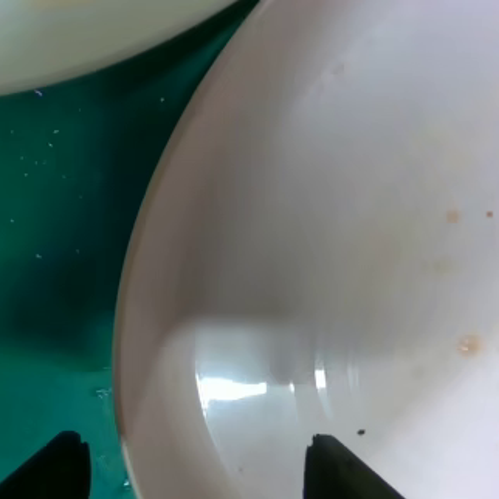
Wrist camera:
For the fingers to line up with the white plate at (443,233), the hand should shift 0.050 m right.
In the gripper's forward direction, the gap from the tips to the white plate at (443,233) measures 0.024 m.
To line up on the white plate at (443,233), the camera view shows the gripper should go up.
